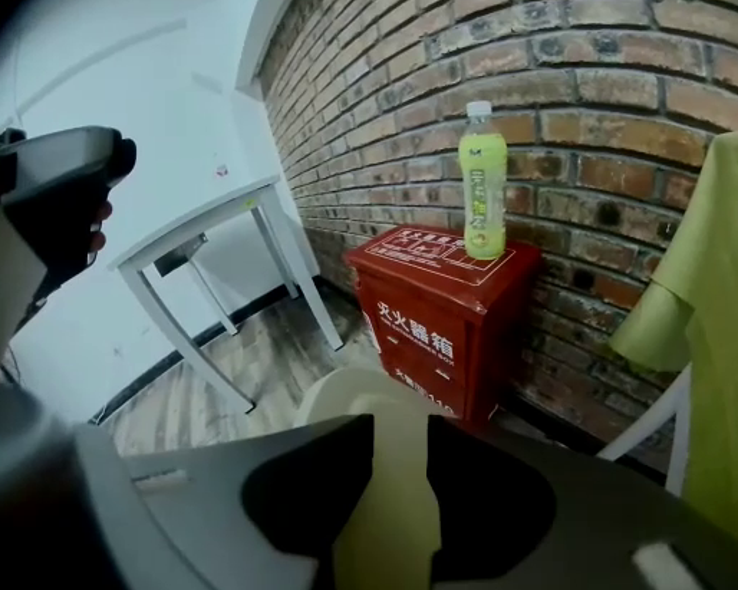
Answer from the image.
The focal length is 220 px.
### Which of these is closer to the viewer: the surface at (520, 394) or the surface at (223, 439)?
the surface at (520, 394)

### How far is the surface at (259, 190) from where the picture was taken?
63.3 cm

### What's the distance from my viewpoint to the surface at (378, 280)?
43.5 cm

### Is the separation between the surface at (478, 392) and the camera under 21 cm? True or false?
false

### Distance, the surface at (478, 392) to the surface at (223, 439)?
100.4 cm

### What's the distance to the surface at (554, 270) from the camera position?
29.4 cm

